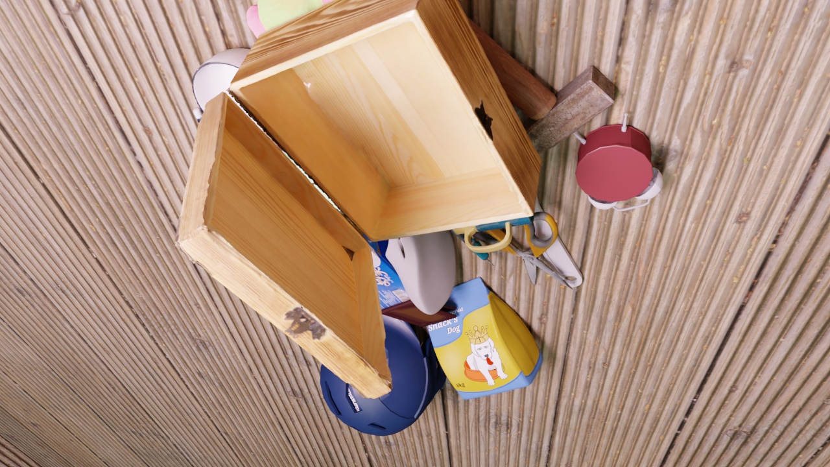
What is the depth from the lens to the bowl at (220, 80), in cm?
80.2
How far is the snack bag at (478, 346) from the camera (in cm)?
108.2
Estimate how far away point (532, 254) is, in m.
0.907
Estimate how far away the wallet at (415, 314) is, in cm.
103.5
